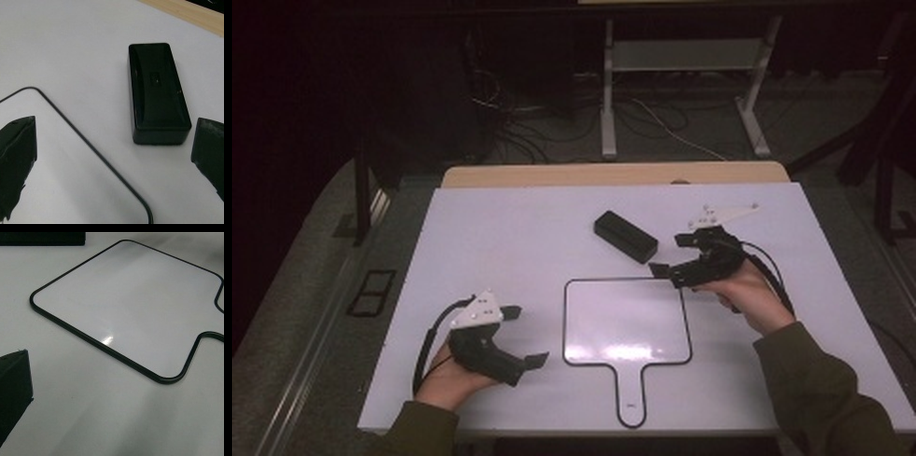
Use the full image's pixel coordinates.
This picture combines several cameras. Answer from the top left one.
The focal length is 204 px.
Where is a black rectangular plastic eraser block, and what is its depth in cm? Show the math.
Position in the image: (157, 91)
Edge pixels: (132, 95), (182, 93)
Apparent span = √((182 - 132)² + (95 - 93)²) = 50 px
Real span ≈ 4.7 cm
Depth = focal length · real span / apparent span = 204 · 4.7 / 50 = 19.2 cm
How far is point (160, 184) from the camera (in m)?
0.173
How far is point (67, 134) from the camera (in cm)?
20.7
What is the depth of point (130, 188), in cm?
17.0
